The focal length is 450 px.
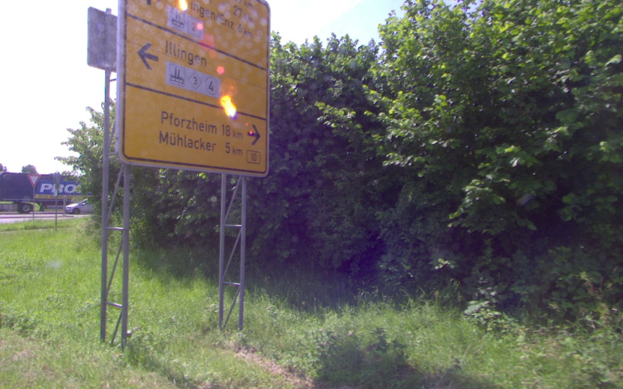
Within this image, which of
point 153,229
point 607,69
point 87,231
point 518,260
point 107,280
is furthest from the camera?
point 87,231

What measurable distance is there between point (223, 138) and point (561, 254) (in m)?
5.30

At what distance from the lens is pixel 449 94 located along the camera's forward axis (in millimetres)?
7616

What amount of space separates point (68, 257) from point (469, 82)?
32.5ft

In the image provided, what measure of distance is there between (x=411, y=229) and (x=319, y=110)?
3019mm

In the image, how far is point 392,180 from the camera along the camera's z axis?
8.40 meters

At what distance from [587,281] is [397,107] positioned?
4.02 m

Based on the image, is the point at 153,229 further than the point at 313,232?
Yes

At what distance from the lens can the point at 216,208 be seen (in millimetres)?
9824

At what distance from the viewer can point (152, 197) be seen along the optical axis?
37.3 ft

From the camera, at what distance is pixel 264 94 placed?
21.4 ft

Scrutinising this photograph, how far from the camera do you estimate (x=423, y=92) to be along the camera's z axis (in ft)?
24.1

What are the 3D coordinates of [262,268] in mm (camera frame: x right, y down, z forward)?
(-1031, 1474, 9175)

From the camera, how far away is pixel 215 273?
365 inches

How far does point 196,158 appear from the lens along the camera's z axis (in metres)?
5.39

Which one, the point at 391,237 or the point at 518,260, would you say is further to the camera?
the point at 391,237

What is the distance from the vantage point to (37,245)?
13.7 m

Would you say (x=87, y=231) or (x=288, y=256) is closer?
(x=288, y=256)

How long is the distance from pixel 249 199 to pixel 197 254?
10.2ft

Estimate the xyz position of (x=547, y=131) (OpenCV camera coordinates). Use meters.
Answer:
(3.14, -0.82, 6.24)

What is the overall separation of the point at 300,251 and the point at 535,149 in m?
4.67

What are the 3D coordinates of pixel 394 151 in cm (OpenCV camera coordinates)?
(139, -71, 775)

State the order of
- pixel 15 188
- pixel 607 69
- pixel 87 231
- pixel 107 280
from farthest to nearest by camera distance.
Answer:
pixel 15 188 → pixel 87 231 → pixel 107 280 → pixel 607 69
